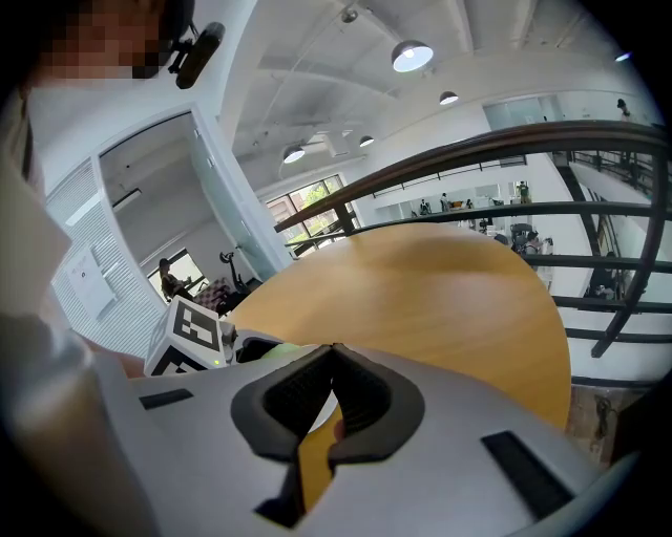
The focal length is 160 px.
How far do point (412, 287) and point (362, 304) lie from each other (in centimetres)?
10.5

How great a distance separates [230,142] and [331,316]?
7.119ft

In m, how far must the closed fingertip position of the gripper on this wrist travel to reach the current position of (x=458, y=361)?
0.170

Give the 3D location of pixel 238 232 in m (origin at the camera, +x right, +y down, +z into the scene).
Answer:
(-1.029, -0.355, 1.502)

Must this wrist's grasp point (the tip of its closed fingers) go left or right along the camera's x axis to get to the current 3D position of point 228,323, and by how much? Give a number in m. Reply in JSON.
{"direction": "left", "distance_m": 0.133}

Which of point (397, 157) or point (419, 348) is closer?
point (419, 348)

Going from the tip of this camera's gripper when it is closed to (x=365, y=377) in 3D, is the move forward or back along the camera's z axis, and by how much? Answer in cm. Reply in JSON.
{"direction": "back", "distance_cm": 4.0}

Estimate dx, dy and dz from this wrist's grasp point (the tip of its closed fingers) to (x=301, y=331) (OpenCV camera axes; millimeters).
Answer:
(-70, 94, 226)

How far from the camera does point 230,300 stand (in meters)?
1.991

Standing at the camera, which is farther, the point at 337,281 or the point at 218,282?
the point at 218,282

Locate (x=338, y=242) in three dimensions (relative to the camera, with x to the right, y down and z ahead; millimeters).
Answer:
(11, -117, 793)

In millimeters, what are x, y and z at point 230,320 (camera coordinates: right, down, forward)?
(-444, 229, 574)

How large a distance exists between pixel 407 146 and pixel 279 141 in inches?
167.72

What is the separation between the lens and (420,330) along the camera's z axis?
21.0cm

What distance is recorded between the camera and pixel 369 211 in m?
5.716

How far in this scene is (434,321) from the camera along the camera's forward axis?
0.211 metres

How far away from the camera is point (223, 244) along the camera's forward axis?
3445 mm

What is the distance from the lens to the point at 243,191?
3.655 ft

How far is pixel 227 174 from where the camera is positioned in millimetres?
1028

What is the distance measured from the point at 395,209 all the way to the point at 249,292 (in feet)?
17.462

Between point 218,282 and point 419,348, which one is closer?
point 419,348

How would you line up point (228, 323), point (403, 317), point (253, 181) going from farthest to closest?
point (253, 181), point (403, 317), point (228, 323)

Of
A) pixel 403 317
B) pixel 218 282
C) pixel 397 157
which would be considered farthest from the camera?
pixel 397 157

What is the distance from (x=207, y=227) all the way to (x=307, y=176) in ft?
10.505

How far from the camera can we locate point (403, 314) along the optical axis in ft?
0.828

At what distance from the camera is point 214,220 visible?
3.230 m

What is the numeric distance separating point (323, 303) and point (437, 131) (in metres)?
6.315
